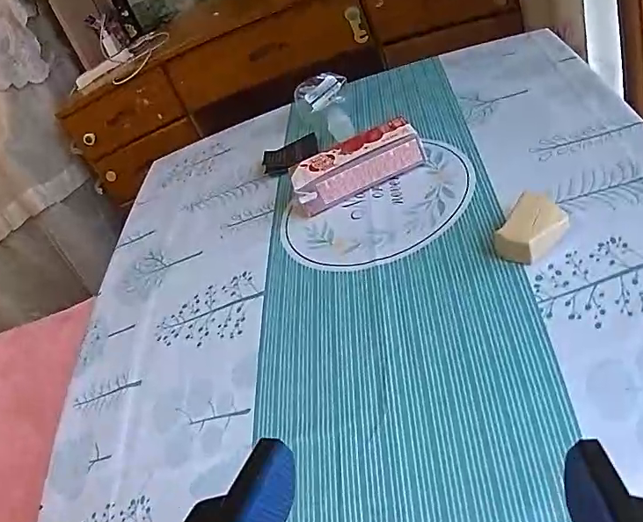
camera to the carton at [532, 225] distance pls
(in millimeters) Roughly 391 mm.
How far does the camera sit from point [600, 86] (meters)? Roughly 0.534 m.
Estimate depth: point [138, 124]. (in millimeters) Roughly 1310 mm.
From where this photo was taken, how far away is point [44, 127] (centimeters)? Roughly 135.3 cm.
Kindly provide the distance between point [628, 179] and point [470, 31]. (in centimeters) Roughly 82.1 cm.
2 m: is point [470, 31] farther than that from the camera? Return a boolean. False
